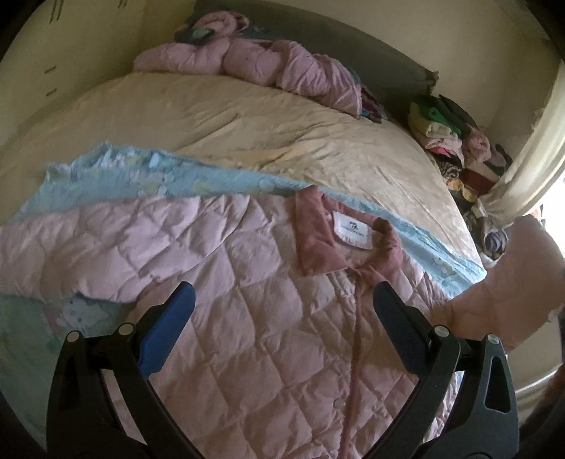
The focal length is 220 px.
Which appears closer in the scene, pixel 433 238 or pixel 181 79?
pixel 433 238

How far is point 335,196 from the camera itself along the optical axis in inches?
18.10

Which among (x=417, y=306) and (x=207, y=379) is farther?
(x=417, y=306)

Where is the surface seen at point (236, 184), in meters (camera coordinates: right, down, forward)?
(-0.086, -0.077, 0.396)

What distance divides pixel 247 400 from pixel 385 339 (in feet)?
0.719

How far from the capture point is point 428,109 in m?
1.154

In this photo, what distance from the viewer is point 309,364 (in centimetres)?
22.3

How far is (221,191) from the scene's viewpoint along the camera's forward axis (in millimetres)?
379

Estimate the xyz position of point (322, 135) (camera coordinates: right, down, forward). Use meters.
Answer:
(0.148, -0.324, 0.719)

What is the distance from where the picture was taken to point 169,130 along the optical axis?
0.505 meters

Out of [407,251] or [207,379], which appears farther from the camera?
[407,251]

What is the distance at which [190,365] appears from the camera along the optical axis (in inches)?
7.19

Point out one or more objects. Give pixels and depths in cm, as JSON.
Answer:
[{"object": "cream bedsheet", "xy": [247, 117], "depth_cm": 66.2}, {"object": "light-blue cartoon-print blanket", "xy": [212, 184], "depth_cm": 38.3}]

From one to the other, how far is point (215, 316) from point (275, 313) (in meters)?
0.076

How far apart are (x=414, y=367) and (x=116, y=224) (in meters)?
0.342

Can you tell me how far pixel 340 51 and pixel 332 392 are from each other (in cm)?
188.7

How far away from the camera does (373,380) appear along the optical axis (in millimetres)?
221

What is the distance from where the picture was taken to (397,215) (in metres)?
0.498
